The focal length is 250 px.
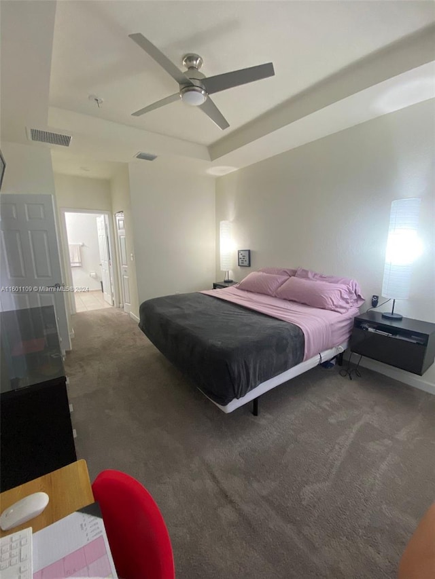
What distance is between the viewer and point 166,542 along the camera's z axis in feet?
2.03

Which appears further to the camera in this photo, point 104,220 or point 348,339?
point 104,220

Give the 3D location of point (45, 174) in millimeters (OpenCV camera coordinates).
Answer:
(-2176, -1457, 3150)

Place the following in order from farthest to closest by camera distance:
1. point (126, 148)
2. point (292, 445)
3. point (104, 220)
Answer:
point (104, 220) → point (126, 148) → point (292, 445)

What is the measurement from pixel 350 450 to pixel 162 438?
136 centimetres

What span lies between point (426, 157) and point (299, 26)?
161 centimetres

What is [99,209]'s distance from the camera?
196 inches

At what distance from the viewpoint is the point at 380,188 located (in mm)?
2641

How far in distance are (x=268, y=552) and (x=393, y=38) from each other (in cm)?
343

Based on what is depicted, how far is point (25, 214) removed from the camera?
9.76 feet

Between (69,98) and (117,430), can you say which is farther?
(69,98)

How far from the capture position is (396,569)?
1145 mm

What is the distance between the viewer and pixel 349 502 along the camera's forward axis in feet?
4.65

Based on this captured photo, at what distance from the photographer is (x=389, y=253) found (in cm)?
239

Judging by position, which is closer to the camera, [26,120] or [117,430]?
[117,430]

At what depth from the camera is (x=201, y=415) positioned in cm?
211

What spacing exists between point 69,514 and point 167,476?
1.09 metres

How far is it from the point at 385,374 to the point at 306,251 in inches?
68.3

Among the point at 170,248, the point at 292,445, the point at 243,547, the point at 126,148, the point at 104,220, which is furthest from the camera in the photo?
the point at 104,220

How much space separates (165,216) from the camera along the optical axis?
432 cm

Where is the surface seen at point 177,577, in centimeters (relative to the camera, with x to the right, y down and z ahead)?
(-18, 131, 112)

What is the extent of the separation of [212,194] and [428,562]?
4985 mm

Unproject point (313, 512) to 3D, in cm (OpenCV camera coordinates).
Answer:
(53, 123, 137)
